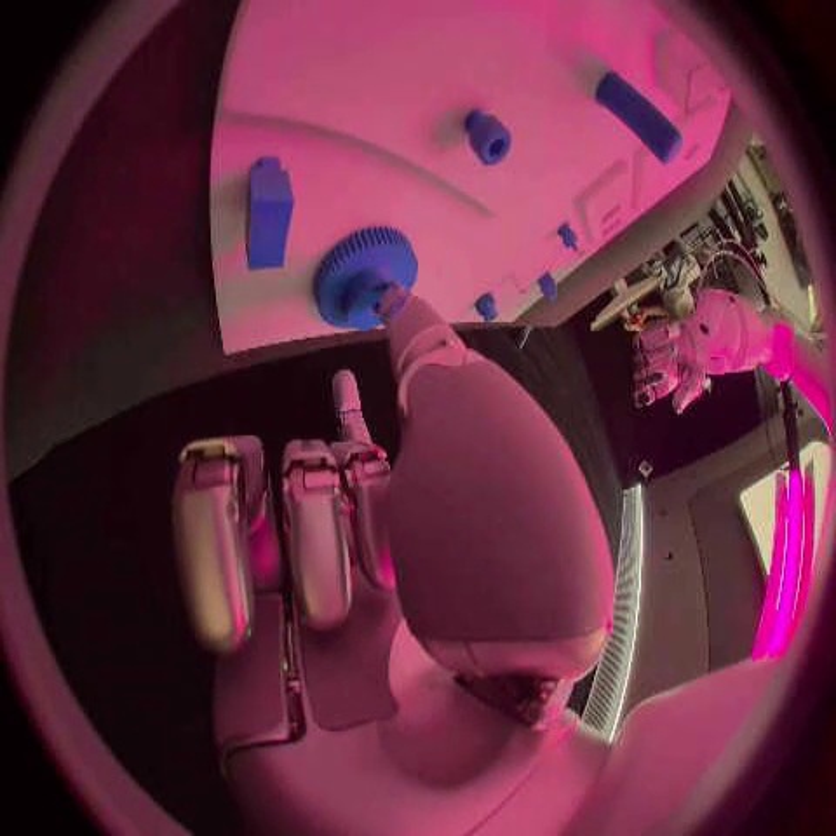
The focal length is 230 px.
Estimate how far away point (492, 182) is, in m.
0.089
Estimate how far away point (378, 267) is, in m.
0.109
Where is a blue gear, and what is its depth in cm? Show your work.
Position in the image: (364, 276)
Endpoints: (324, 318), (402, 233)
Span in the image = √((402 − 324)² + (318 − 233)²) = 115 px
Real span ≈ 5.5 cm
Distance from the camera = focal length × real span ÷ span in the image = 230 × 5.5 ÷ 115 = 11.0 cm
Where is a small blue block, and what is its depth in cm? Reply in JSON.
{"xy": [269, 209], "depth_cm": 4.6}
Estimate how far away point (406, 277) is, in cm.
12.7
